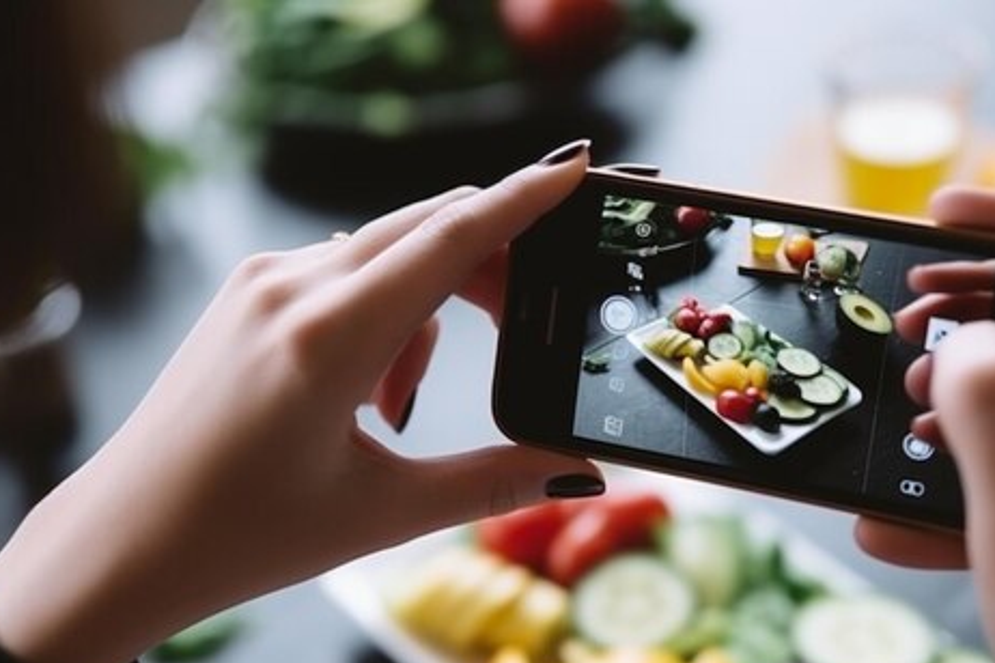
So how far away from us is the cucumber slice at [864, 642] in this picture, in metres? Around 0.778 m.
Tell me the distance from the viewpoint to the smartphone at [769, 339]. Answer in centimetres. The camera is 64.3 cm from the smartphone at [769, 339].
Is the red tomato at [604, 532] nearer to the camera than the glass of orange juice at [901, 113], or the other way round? Should be the red tomato.
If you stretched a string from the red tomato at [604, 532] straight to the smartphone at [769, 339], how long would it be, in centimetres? Looks like 18.9 cm.
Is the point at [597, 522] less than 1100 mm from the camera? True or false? True
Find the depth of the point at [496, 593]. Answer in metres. 0.798 m.
